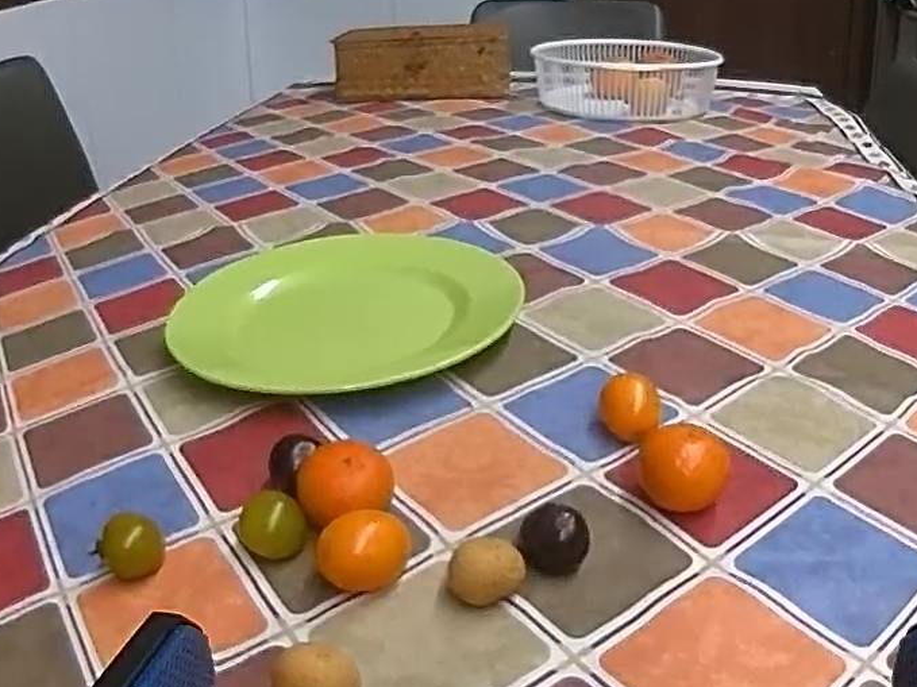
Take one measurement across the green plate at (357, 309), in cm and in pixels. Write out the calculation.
Physical size ≈ 21.9 cm
Edges: (165, 331), (523, 295)
Size in pixels = √((523 − 165)² + (331 − 295)²) = 360 px
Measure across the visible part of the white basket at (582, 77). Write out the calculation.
Physical size ≈ 23.3 cm
Edges: (537, 77), (715, 82)
Size in pixels = √((715 − 537)² + (82 − 77)²) = 178 px
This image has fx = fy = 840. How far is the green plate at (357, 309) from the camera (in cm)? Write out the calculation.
Distance = focal length × physical size ÷ size in pixels = 840 × 21.9 ÷ 360 = 51.1 cm
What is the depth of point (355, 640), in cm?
28.7
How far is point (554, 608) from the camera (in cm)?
30.5
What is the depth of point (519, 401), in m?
0.433
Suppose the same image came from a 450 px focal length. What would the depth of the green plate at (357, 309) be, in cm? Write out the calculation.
Distance = focal length × physical size ÷ size in pixels = 450 × 21.9 ÷ 360 = 27.4 cm
